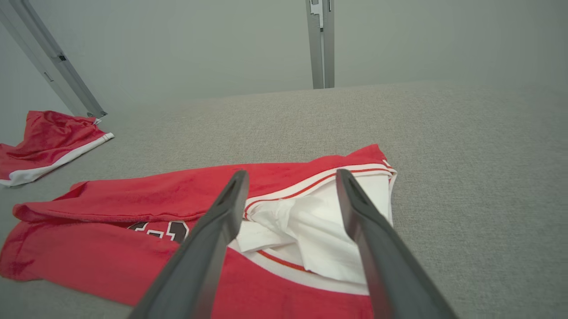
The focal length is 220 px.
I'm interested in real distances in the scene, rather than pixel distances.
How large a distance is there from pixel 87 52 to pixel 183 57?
0.408 m

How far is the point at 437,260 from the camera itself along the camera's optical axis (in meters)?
0.180

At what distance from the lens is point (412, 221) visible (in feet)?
0.672

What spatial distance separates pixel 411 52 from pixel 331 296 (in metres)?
0.734

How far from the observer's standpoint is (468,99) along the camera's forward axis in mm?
348

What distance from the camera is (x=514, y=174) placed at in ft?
0.727

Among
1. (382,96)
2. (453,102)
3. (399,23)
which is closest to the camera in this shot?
(453,102)

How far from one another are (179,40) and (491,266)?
3.021 feet

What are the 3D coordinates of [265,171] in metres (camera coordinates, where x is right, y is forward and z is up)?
(-0.022, 0.262, -0.015)

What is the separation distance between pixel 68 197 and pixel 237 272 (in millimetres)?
268

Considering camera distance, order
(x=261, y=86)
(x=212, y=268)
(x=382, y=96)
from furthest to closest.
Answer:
(x=261, y=86) → (x=382, y=96) → (x=212, y=268)

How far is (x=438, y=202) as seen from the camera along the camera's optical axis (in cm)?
21.4

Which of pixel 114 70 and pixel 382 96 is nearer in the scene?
pixel 382 96

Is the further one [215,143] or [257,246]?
[215,143]

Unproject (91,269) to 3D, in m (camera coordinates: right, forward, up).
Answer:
(-0.195, 0.213, -0.113)

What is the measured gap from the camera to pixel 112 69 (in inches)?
33.39

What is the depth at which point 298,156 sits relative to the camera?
0.290m

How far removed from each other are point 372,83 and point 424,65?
0.156 m

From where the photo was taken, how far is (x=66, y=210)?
0.246 m

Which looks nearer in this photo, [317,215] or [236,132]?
[317,215]

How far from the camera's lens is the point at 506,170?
22.7cm

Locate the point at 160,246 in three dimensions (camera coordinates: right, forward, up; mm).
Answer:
(-123, 215, -88)

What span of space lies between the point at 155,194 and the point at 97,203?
0.070 m
